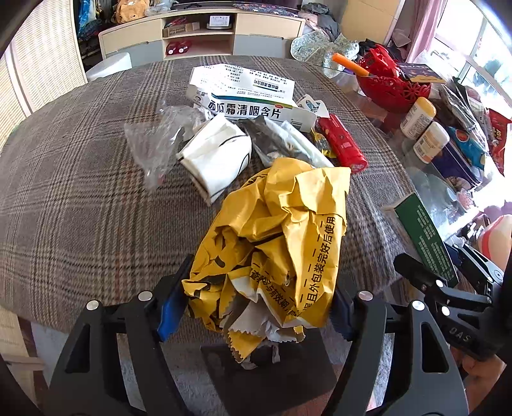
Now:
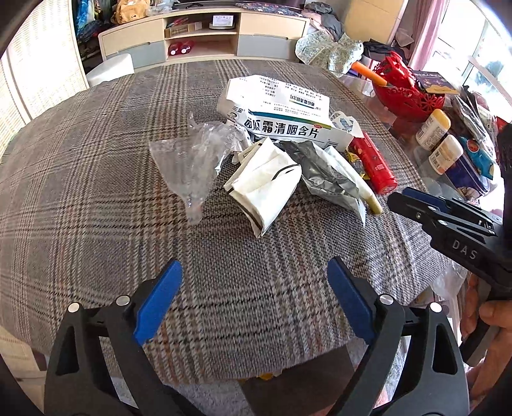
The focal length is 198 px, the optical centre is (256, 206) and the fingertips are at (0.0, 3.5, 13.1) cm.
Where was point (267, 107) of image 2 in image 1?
[231, 91]
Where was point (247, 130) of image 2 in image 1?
[211, 112]
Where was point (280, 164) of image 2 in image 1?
[228, 135]
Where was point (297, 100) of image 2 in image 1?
[261, 84]
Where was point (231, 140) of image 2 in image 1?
[193, 120]
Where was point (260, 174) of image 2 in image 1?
[209, 143]
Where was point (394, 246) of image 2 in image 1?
[362, 225]
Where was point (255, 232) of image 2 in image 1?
[205, 198]
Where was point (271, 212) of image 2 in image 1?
[218, 178]
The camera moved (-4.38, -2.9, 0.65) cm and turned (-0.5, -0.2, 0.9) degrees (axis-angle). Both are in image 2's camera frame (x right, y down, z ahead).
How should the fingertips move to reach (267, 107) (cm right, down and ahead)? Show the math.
Same point in image 1: (231, 91)
Lens distortion: too large to triangulate
Depth by eye ≈ 20.2 cm
Right of the camera ≈ 1.2 cm
Down from the camera ≈ -11.1 cm
Offset = (right, down, depth) - fingertips = (1.2, -11.1, 20.2) - (0.0, 3.5, 13.1) = (1.2, -14.6, 7.1) cm
Would closing now pinch that exact spot? no
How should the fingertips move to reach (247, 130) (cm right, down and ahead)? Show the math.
Same point in image 1: (211, 112)
Lens distortion: too large to triangulate
Depth by eye ≈ 20.4 cm
Right of the camera ≈ -1.0 cm
Down from the camera ≈ -8.3 cm
Offset = (right, down, depth) - fingertips = (-1.0, -8.3, 20.4) - (0.0, 3.5, 13.1) = (-1.0, -11.8, 7.3) cm
Would closing now pinch that exact spot? no
